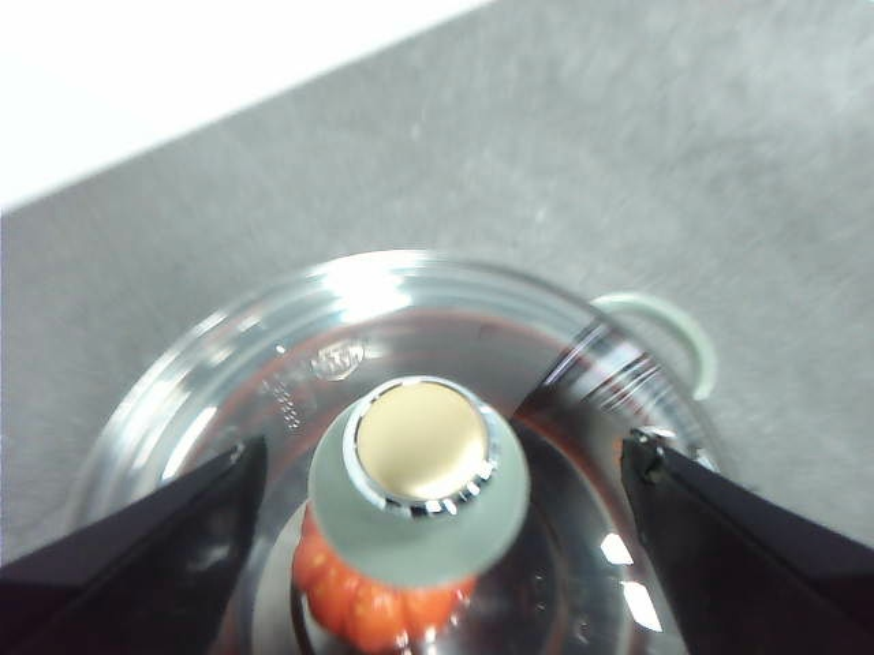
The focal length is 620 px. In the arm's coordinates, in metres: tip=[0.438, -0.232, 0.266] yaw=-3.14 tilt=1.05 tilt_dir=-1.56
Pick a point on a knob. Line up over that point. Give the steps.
Knob: at (419, 489)
Going straight down, the gripper lands at: (451, 574)
Error right in the image ≈ -0.009 m
Error up in the image ≈ 0.018 m
Image right, in the arm's axes = (cos(yaw), sin(yaw)) = (cos(-3.14), sin(-3.14)) = (-1.000, -0.002)
Image up, in the arm's axes = (-sin(yaw), cos(yaw)) = (0.002, -1.000)
Move = error right × image right + error up × image up = -0.009 × (-1.000, -0.002) + 0.018 × (0.002, -1.000) = (0.009, -0.018) m
Goal = tip + move = (0.438, -0.232) + (0.009, -0.018) = (0.447, -0.250) m
Distance to move = √(0.009² + (-0.018)²) = 0.02012 m
Lined up already (within 0.02 m)? 0.02012 ≥ 0.02, so no
